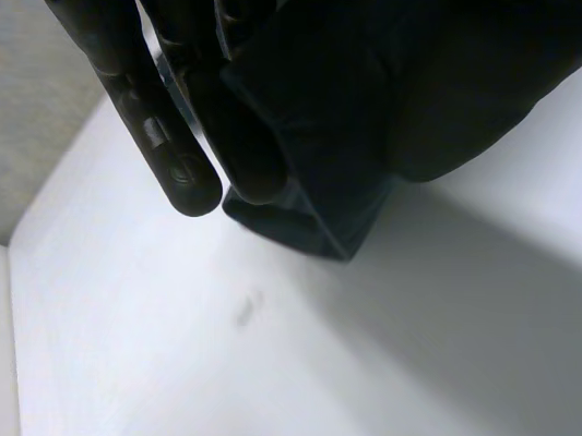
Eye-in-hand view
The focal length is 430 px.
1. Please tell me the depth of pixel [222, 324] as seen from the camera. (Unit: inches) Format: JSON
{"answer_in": 11.2}
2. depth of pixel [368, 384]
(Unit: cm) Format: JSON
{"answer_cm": 20.3}
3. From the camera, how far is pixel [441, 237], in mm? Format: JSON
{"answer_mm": 208}
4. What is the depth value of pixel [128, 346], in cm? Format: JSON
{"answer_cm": 34.9}
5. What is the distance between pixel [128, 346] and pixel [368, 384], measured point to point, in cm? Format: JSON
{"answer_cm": 22.3}
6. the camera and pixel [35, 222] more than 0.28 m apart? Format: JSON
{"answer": true}
